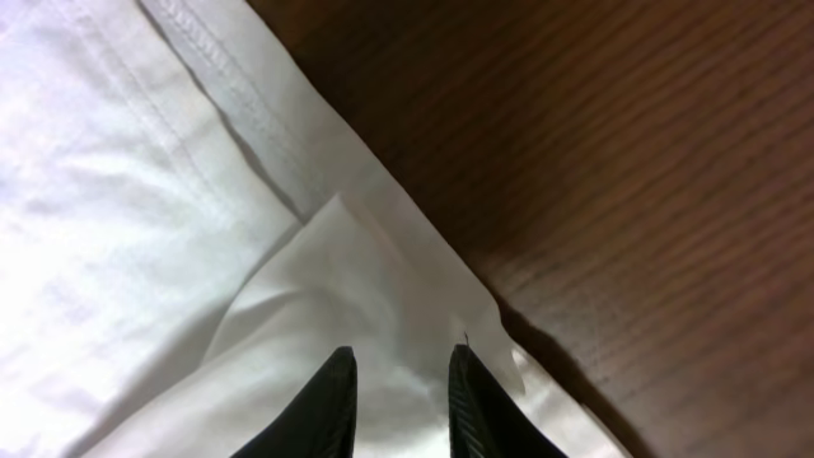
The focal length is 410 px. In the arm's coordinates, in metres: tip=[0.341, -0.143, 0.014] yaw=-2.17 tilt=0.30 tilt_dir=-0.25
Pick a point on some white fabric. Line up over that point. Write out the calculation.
White fabric: pixel (157, 364)
Going straight down, the gripper lands at: (411, 339)
Gap right in the image ≈ -0.084 m
Gap up in the image ≈ -0.016 m
Image right, in the arm's axes = (cos(yaw), sin(yaw)) = (cos(-2.17), sin(-2.17)) = (-0.564, -0.826)
Image up, in the arm's axes = (-sin(yaw), cos(yaw)) = (0.826, -0.564)
Move = gap right × image right + gap up × image up = -0.084 × (-0.564, -0.826) + (-0.016) × (0.826, -0.564) = (0.034, 0.078) m
Target = tip + move = (0.341, -0.143) + (0.034, 0.078) = (0.375, -0.065) m
Length of the move = √(0.034² + 0.078²) = 0.085 m
Lined up to begin with (within 0.02 m)? 0.085 ≥ 0.02, so no
